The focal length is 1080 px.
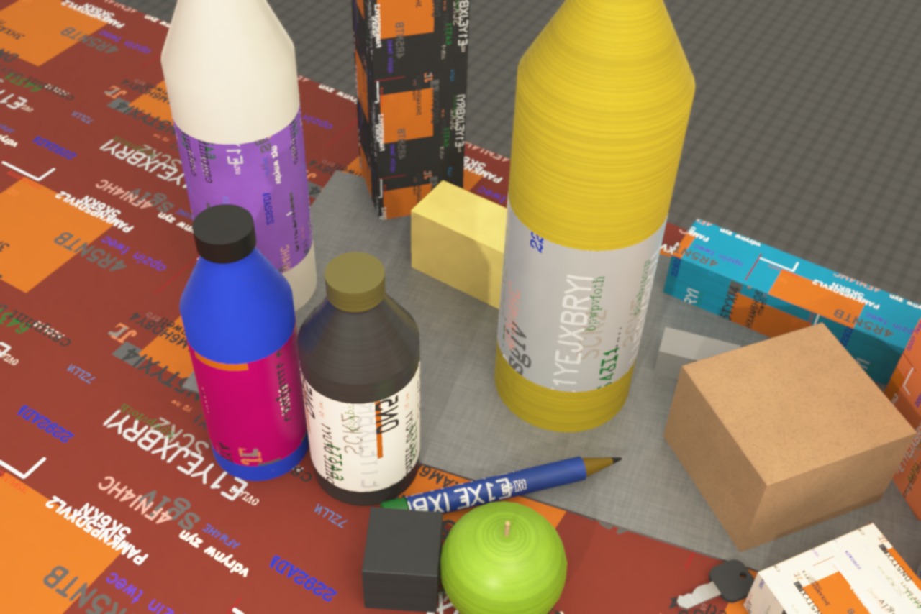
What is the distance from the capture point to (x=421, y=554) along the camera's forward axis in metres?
0.567

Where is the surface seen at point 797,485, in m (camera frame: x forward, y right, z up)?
(0.581, 0.182, -0.096)

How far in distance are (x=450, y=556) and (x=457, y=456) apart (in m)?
0.106

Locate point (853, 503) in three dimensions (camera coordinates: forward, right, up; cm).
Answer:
(62.9, 22.9, -11.5)

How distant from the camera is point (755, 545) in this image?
61.6cm

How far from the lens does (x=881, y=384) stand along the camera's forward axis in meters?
0.706

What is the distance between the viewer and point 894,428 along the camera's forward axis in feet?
1.949

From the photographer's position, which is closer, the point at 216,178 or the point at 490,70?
the point at 216,178

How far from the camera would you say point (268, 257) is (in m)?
0.690

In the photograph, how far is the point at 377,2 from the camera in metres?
0.673

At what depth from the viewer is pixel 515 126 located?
0.549 metres

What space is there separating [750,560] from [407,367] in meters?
0.228

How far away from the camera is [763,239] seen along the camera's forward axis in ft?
6.707

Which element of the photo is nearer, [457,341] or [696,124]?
[457,341]

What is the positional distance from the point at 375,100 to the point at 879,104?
1926 mm

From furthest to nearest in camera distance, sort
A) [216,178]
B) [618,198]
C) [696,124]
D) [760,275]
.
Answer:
[696,124] → [760,275] → [216,178] → [618,198]

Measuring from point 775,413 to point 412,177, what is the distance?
0.318 meters
